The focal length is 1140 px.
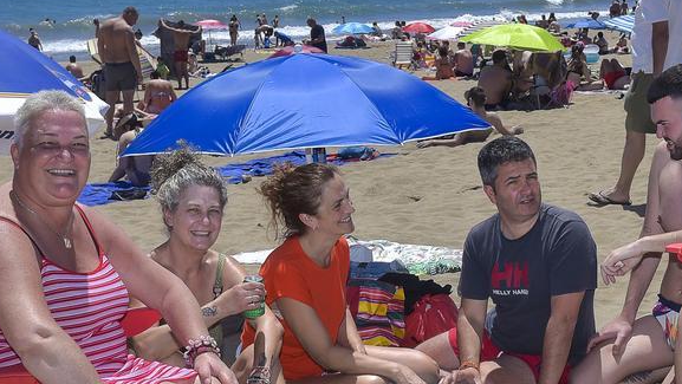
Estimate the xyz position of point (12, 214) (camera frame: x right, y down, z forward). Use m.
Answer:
(-0.85, 0.06, 3.10)

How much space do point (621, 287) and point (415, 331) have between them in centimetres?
177

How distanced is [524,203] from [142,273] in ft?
4.64

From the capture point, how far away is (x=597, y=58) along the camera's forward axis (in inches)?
894

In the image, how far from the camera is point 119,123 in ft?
41.1

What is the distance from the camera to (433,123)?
16.3ft

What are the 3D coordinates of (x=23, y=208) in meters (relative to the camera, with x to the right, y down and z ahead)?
(-0.85, 0.05, 3.21)

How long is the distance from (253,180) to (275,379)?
624cm

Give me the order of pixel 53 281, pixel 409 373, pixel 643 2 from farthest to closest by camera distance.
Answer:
1. pixel 643 2
2. pixel 409 373
3. pixel 53 281

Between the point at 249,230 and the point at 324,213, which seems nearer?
the point at 324,213

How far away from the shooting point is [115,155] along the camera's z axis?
1190cm

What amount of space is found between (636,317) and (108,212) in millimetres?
5400

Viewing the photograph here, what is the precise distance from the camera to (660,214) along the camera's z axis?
14.6 feet

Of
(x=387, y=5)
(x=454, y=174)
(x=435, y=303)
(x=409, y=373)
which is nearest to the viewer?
(x=409, y=373)

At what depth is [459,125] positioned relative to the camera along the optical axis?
5.00 m

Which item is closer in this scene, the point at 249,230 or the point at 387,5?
the point at 249,230

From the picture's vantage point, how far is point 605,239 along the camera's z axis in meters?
7.00

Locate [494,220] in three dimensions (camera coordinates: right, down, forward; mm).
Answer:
(583, 107, 4311)

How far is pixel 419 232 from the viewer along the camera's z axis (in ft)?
25.1

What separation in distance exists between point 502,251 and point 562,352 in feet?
1.46

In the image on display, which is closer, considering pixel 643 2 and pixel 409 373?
pixel 409 373

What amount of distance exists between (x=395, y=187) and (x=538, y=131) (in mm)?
3532

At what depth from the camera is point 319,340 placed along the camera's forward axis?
13.5ft
